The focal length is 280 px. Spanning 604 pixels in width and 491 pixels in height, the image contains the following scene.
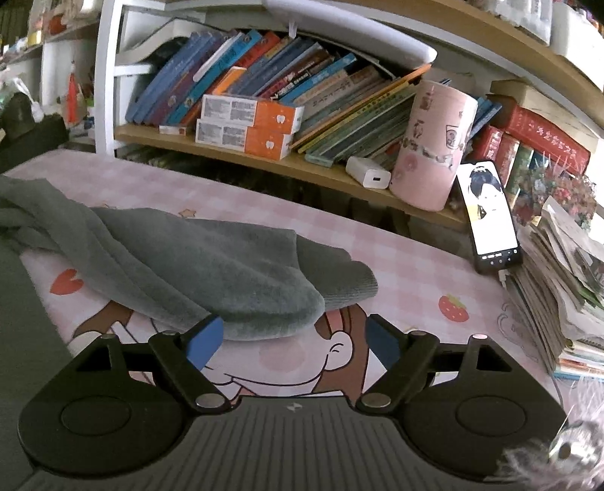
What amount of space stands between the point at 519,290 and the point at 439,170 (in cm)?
19.3

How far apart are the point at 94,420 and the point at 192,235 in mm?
186

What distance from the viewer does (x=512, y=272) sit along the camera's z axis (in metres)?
0.298

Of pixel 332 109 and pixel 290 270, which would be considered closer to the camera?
pixel 290 270

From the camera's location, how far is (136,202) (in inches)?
12.02

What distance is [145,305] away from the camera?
0.171m

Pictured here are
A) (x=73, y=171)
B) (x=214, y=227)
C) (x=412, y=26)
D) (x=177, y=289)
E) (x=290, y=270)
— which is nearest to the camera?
(x=177, y=289)

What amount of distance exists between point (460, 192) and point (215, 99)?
14.72 inches

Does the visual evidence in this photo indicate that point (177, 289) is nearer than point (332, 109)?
Yes

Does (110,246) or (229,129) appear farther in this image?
(229,129)

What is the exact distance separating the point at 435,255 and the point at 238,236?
0.244 meters

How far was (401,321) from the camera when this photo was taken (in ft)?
0.732

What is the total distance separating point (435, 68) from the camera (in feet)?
1.077

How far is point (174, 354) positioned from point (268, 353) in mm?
112

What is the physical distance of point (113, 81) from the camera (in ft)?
1.184

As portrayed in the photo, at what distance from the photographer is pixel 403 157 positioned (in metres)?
0.328

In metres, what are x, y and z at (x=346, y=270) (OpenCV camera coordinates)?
(0.043, 0.015, 0.219)

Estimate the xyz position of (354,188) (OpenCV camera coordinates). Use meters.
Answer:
(0.084, -0.083, 0.362)

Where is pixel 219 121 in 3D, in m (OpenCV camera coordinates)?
(-0.105, -0.190, 0.374)

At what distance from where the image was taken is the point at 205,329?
10.5cm

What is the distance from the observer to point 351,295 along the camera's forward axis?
0.205 metres

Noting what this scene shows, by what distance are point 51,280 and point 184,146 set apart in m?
0.295

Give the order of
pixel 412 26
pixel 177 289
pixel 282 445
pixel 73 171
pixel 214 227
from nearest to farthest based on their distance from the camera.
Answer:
pixel 282 445, pixel 177 289, pixel 214 227, pixel 412 26, pixel 73 171
